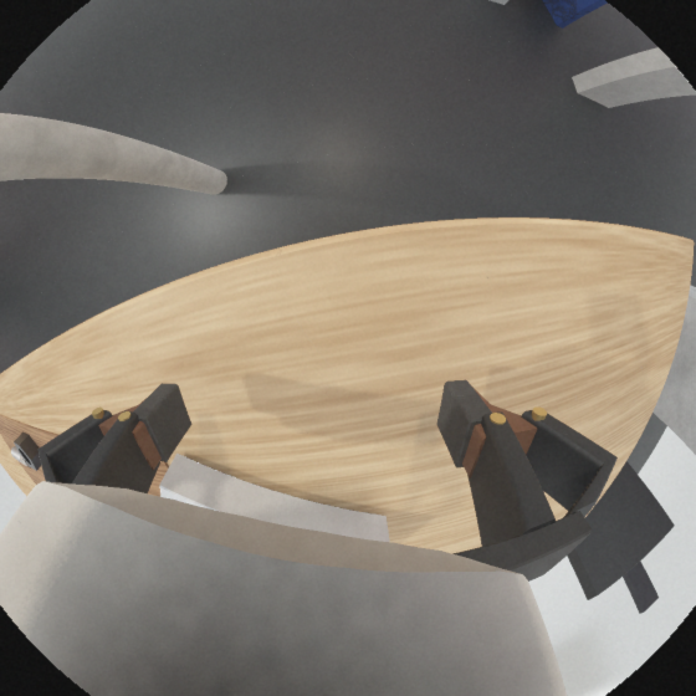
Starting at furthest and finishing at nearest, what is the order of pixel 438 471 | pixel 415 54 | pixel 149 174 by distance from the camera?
pixel 415 54 → pixel 149 174 → pixel 438 471

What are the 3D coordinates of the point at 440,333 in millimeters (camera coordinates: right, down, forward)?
(36, -6, 100)

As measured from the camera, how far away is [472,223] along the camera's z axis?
82 mm

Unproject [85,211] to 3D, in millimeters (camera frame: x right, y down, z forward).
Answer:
(-1173, -607, 673)

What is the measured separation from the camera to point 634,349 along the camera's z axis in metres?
0.109

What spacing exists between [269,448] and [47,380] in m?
0.179

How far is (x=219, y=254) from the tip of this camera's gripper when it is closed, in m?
0.930

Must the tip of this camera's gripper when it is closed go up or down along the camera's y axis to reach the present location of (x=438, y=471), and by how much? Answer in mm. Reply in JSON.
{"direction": "down", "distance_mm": 50}

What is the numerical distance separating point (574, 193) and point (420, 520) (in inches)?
52.76

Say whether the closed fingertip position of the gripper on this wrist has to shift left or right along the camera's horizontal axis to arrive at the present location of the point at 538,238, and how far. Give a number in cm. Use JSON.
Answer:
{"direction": "right", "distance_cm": 9.1}

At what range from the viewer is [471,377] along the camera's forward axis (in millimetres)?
109

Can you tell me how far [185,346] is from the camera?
98 mm

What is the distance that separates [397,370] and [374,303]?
0.096 feet

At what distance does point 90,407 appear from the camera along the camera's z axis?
0.112 m

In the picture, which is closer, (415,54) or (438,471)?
(438,471)

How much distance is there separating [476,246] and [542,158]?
1177mm

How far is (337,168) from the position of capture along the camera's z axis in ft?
2.395

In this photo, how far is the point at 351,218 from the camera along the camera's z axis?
804mm

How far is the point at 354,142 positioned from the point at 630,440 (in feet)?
3.181

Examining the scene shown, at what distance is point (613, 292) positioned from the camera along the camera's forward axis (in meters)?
0.092

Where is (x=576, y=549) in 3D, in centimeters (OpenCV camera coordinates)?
(92.8, 82.2, 58.2)

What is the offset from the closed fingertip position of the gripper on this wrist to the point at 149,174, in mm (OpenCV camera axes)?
(-397, -380, 281)

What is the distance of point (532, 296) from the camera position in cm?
9.4

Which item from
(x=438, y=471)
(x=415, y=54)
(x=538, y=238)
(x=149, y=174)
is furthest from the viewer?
(x=415, y=54)

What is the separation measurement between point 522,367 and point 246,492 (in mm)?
155

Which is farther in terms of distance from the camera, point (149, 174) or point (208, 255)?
point (208, 255)
